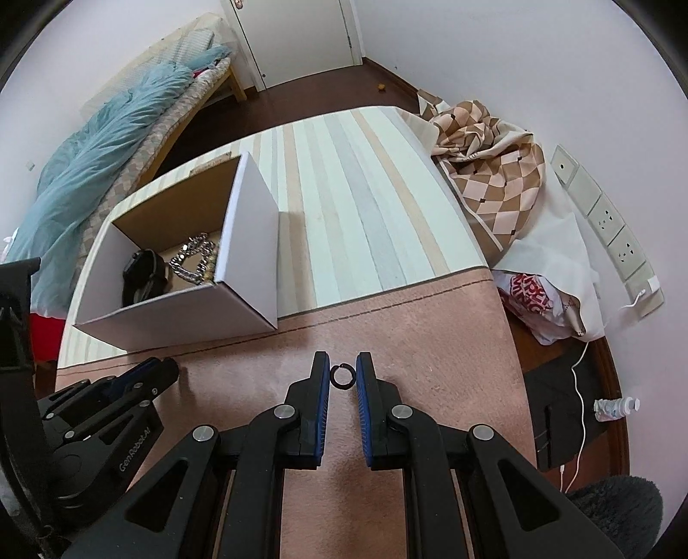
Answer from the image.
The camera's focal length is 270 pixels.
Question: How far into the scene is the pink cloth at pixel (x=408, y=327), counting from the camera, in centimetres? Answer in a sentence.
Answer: The pink cloth at pixel (x=408, y=327) has a depth from the camera of 16.4 centimetres.

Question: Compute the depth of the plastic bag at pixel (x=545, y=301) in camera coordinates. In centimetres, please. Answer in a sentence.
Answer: Along the camera's viewing axis, the plastic bag at pixel (x=545, y=301) is 40.0 centimetres out.

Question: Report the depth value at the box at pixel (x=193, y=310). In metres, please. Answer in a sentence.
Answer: The camera is separated from the box at pixel (x=193, y=310) by 0.137 metres.

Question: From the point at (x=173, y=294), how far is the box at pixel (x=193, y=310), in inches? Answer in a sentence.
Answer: The segment joining the point at (x=173, y=294) and the box at pixel (x=193, y=310) has a length of 0.8 inches.

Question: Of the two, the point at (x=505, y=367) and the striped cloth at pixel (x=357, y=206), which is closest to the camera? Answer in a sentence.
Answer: Looking at the point at (x=505, y=367) and the striped cloth at pixel (x=357, y=206), the camera sits closer to the point at (x=505, y=367).

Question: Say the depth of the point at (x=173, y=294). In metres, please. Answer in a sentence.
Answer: The camera is separated from the point at (x=173, y=294) by 0.120 metres.

